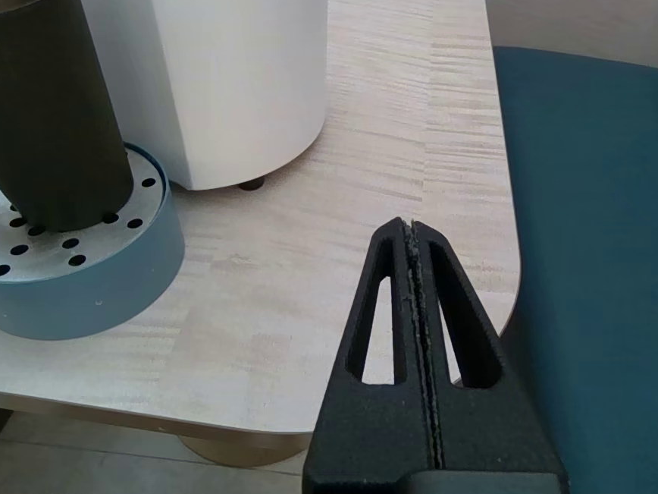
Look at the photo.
the depth at point column 331, row 202? A rough figure will do.
13 in
Tell me how far into the scene point column 191, row 309 sits, measured from the camera. A rough figure will do.
11 in
Which is nearer in depth, the cup at column 18, row 112 or point column 160, row 39?
the cup at column 18, row 112
What distance separates point column 606, row 128 from the camera? A rough figure will do.
34 in
